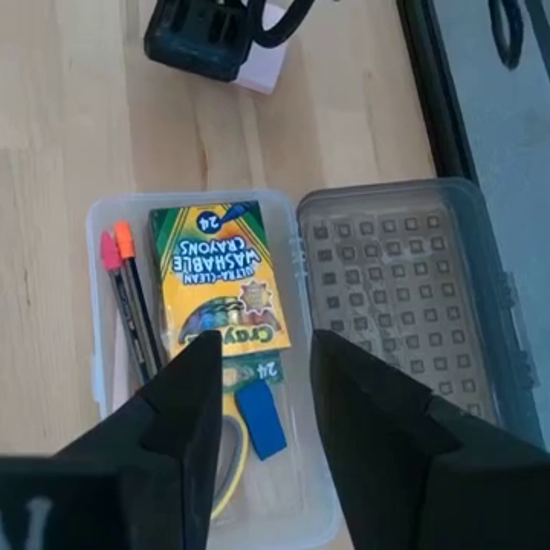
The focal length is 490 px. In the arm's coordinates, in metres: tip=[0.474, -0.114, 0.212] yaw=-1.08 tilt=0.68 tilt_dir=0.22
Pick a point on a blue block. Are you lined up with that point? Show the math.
Blue block: at (260, 416)
Where the gripper would land if lowered vertically: (157, 398)
Error right in the picture ≈ 0.062 m
Error up in the picture ≈ -0.011 m
Picture right, in the arm's axes = (cos(yaw), sin(yaw)) = (cos(-1.08), sin(-1.08)) = (0.471, -0.882)
Picture up, in the arm's axes = (-sin(yaw), cos(yaw)) = (0.882, 0.471)
Move = error right × picture right + error up × picture up = 0.062 × (0.471, -0.882) + (-0.011) × (0.882, 0.471) = (0.019, -0.060) m
New position = tip + move = (0.474, -0.114) + (0.019, -0.060) = (0.493, -0.174) m
Distance to move = √(0.019² + (-0.060)²) = 0.063 m
Lined up (within 0.02 m)? 0.063 ≥ 0.02, so no
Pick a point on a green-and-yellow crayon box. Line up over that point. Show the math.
Green-and-yellow crayon box: at (216, 283)
Where the gripper would land if lowered vertically: (157, 398)
Error right in the picture ≈ 0.029 m
Error up in the picture ≈ 0.066 m
Picture right, in the arm's axes = (cos(yaw), sin(yaw)) = (cos(-1.08), sin(-1.08)) = (0.471, -0.882)
Picture up, in the arm's axes = (-sin(yaw), cos(yaw)) = (0.882, 0.471)
Move = error right × picture right + error up × picture up = 0.029 × (0.471, -0.882) + 0.066 × (0.882, 0.471) = (0.072, 0.006) m
New position = tip + move = (0.474, -0.114) + (0.072, 0.006) = (0.546, -0.108) m
Distance to move = √(0.072² + 0.006²) = 0.072 m
Lined up before moving (within 0.02 m)? 0.072 ≥ 0.02, so no
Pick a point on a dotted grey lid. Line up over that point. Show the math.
Dotted grey lid: at (407, 298)
Where the gripper would land if lowered vertically: (157, 398)
Error right in the picture ≈ 0.176 m
Error up in the picture ≈ 0.071 m
Picture right, in the arm's axes = (cos(yaw), sin(yaw)) = (cos(-1.08), sin(-1.08)) = (0.471, -0.882)
Picture up, in the arm's axes = (-sin(yaw), cos(yaw)) = (0.882, 0.471)
Move = error right × picture right + error up × picture up = 0.176 × (0.471, -0.882) + 0.071 × (0.882, 0.471) = (0.146, -0.122) m
New position = tip + move = (0.474, -0.114) + (0.146, -0.122) = (0.620, -0.236) m
Distance to move = √(0.146² + (-0.122)²) = 0.190 m
Lined up before moving (within 0.02 m)? 0.190 ≥ 0.02, so no
